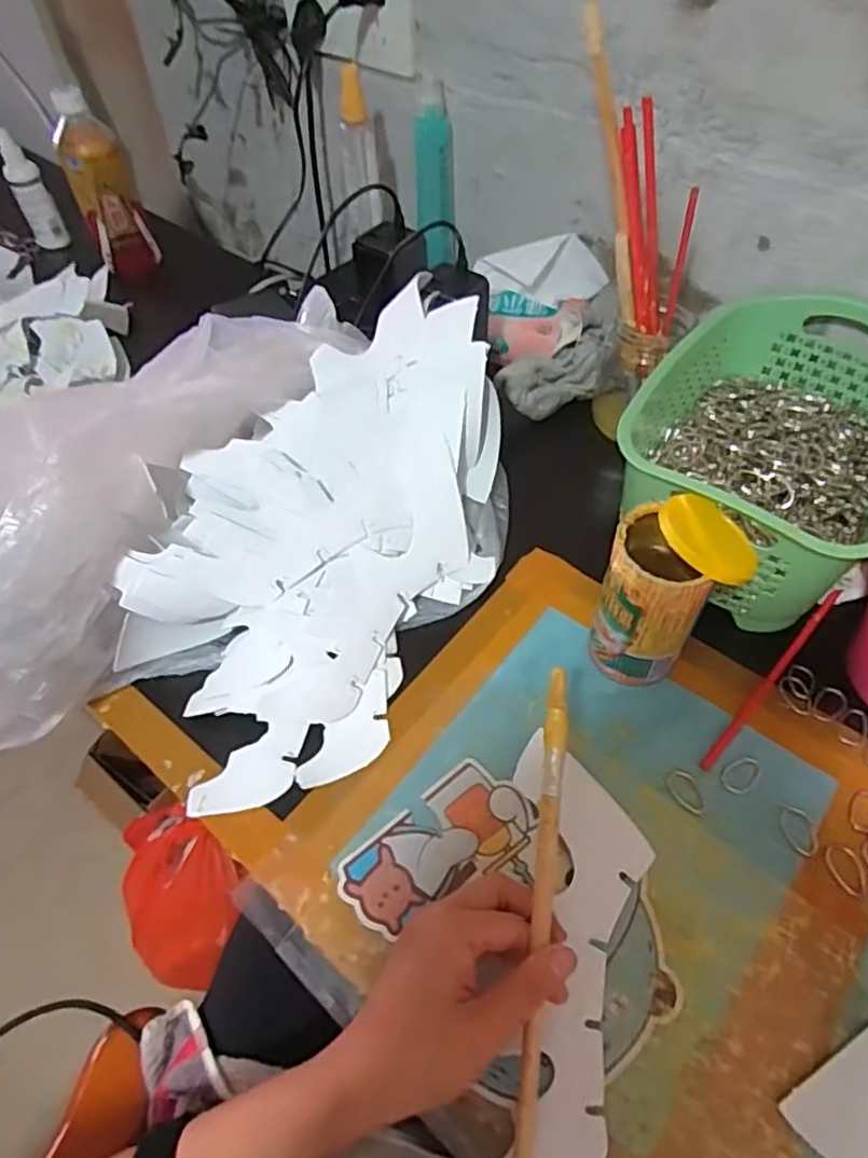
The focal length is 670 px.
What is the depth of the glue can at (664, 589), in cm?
44.2
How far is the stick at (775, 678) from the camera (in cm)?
47.7
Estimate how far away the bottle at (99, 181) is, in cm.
74.9
